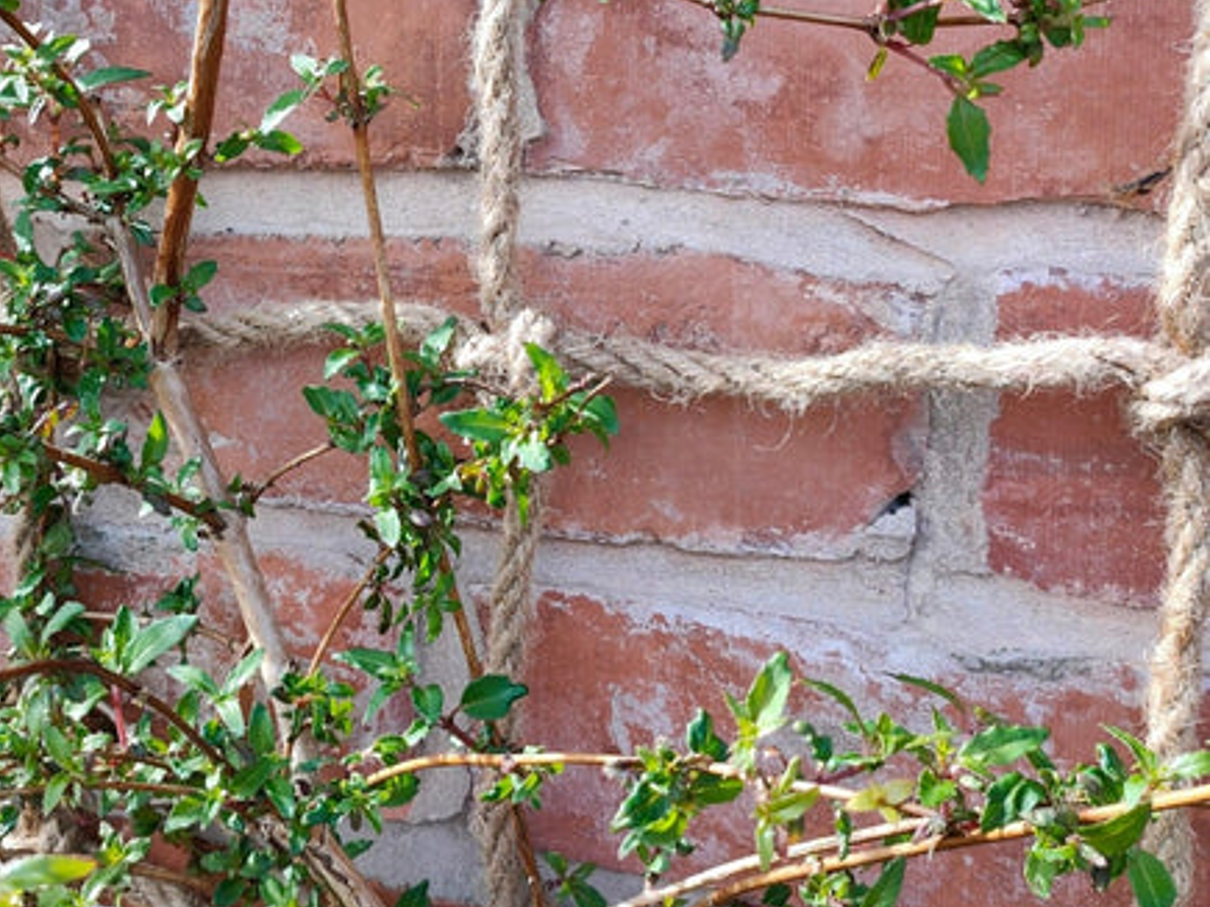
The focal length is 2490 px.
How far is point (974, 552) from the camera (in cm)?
53.6
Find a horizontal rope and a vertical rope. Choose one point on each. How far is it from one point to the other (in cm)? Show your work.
Horizontal rope: at (774, 374), depth ≈ 52.9 cm
Vertical rope: at (490, 98), depth ≈ 54.2 cm
Difference in the image plane ≈ 8.5 cm
Depth difference = 54.2 - 52.9 = 1.3 cm
Total distance = sqrt(difference in the image plane^2 + depth difference^2) = sqrt(8.5^2 + 1.3^2) = 8.6 cm
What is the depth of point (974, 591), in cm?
53.7
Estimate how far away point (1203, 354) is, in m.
0.500
